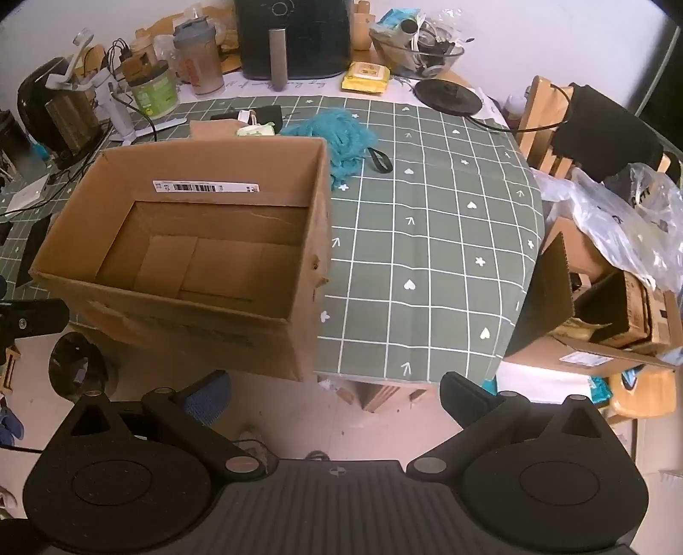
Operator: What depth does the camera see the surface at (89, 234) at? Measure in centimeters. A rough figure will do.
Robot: 27 centimeters
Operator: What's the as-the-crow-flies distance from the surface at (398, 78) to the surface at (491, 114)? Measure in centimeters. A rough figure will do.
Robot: 23 centimeters
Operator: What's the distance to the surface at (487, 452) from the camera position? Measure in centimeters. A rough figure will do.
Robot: 6 centimeters
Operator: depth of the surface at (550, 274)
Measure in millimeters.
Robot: 491 millimeters
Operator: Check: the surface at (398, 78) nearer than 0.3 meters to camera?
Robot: no
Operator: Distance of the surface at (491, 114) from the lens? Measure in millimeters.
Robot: 555 millimeters
